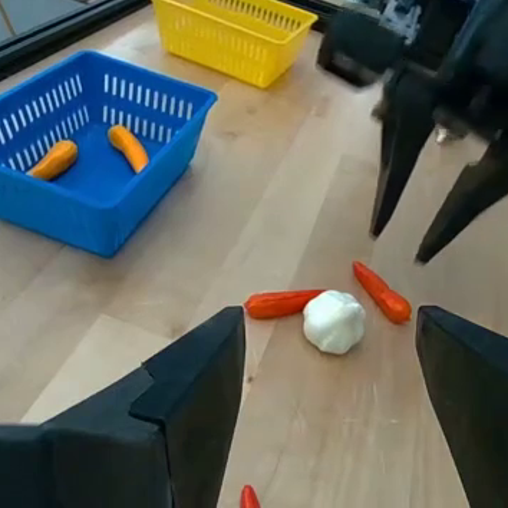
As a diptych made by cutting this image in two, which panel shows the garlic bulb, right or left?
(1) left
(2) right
2

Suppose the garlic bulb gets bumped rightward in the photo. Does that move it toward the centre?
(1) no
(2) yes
1

